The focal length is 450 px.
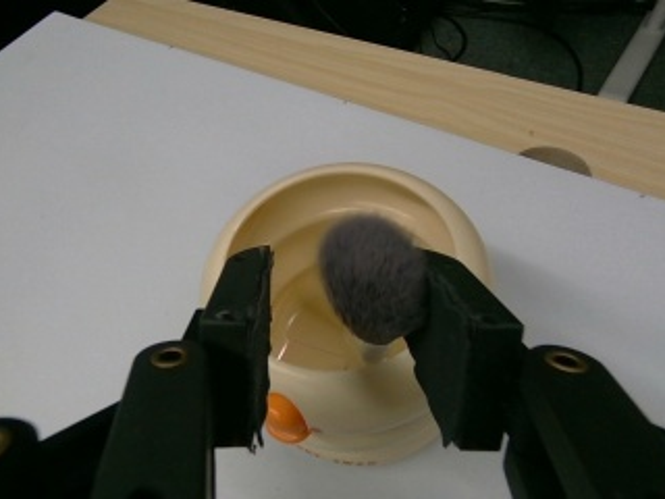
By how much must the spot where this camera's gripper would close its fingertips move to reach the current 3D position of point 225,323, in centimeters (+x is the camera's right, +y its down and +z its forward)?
(-1.6, 0.5, -4.2)

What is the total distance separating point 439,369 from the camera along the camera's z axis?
0.084 metres

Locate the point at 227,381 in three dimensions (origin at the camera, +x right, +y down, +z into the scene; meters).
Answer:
(-0.017, 0.021, 0.072)

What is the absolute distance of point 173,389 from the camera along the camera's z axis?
60mm

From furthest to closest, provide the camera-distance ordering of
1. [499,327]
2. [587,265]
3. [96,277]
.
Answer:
[96,277] → [587,265] → [499,327]

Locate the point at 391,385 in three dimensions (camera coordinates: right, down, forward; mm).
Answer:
(17, 40, 133)

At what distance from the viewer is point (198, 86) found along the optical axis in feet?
1.242

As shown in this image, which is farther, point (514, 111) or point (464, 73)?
point (464, 73)

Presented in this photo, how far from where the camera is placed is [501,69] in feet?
4.304

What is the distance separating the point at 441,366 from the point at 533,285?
18.2 cm

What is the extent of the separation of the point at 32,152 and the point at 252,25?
245 mm

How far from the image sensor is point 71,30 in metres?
0.465

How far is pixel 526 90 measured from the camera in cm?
35.3

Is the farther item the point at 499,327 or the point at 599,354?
the point at 599,354

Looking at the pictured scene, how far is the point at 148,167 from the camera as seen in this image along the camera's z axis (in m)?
0.333

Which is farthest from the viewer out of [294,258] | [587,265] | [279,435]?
[587,265]

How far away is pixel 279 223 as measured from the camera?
0.184 meters

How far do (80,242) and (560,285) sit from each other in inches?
11.83

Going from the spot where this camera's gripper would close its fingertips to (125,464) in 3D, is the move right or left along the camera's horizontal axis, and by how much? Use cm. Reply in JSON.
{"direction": "left", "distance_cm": 2.2}

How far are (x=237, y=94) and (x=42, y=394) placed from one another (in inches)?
10.11

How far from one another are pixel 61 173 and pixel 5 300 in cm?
11.3

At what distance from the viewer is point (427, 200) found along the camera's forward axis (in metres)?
0.165

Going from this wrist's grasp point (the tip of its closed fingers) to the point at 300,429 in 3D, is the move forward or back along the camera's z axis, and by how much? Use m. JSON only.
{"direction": "forward", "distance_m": 0.024}

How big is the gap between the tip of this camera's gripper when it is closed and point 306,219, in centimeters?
8.2

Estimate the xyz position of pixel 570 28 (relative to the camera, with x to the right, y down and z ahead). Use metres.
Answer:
(0.684, -0.640, 1.360)

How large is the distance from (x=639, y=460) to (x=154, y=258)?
277 mm

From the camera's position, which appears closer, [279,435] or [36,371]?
[279,435]
